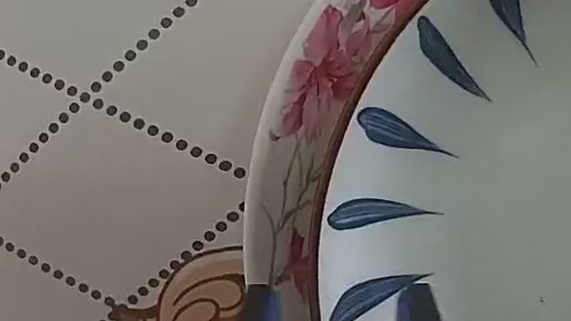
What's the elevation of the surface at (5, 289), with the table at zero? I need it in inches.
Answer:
0in.
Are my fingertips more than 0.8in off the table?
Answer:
Yes.
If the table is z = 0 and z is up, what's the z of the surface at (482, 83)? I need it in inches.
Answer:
1in.
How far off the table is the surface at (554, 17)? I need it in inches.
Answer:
1in.
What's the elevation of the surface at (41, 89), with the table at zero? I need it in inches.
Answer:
0in.
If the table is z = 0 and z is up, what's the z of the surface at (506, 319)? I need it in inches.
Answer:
1in.
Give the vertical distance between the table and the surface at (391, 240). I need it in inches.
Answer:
1in.
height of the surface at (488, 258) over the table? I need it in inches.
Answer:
1in.
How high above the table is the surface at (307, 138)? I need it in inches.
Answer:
2in.
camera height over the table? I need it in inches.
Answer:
7in.
